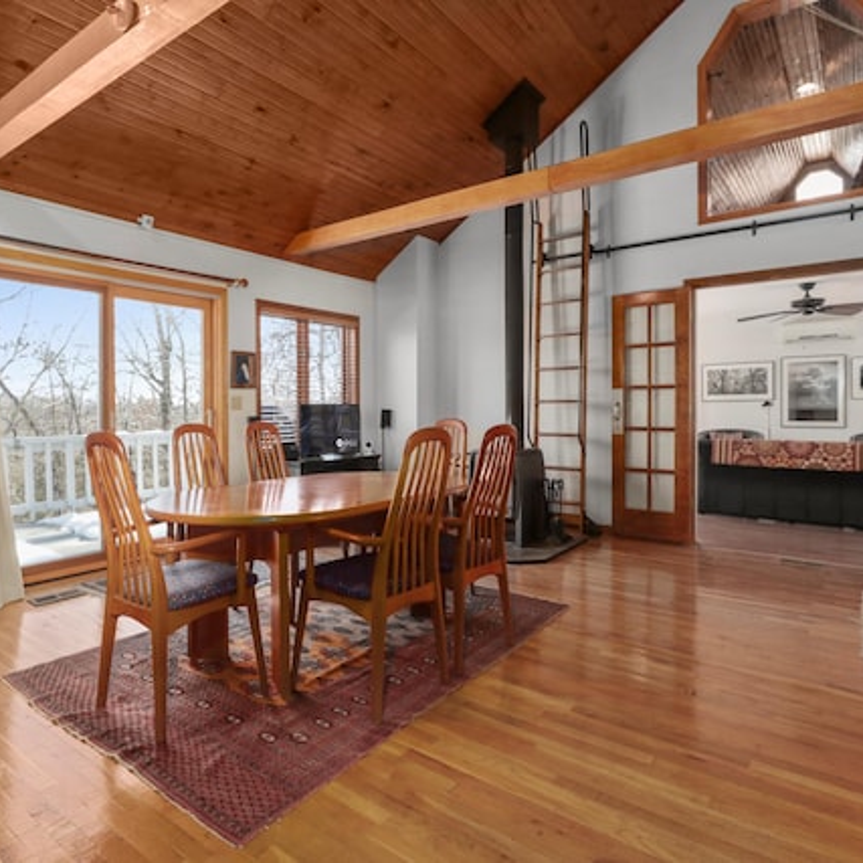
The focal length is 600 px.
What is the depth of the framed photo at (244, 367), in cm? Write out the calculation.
Opposite edges: (243, 350), (243, 388)
Actual size ≈ 32.0 cm
Apparent size = 388 - 350 = 38 px
Depth = focal length · actual size / apparent size = 600 · 32.0 / 38 = 505.3 cm
